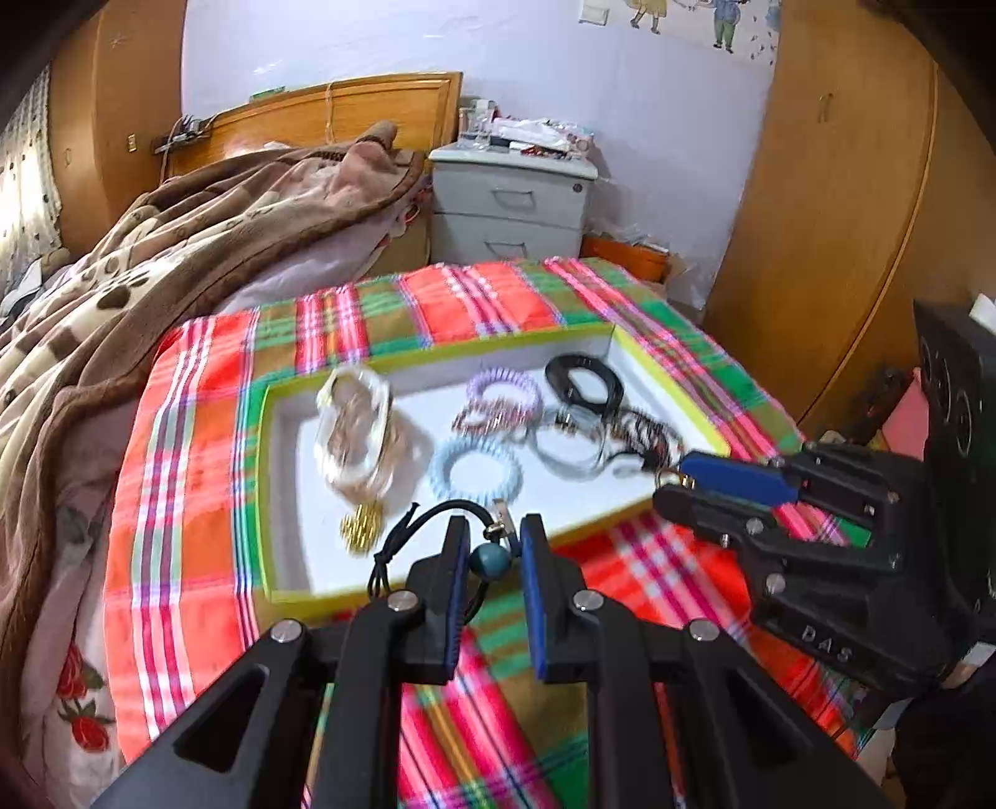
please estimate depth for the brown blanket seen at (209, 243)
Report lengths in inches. 16.2 in.
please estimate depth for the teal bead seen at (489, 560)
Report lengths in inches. 4.4 in.
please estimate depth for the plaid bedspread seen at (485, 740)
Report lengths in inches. 5.2 in.
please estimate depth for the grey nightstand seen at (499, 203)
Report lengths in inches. 32.4 in.
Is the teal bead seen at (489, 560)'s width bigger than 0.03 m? No.
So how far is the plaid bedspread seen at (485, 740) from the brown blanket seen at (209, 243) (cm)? 66.2 cm.
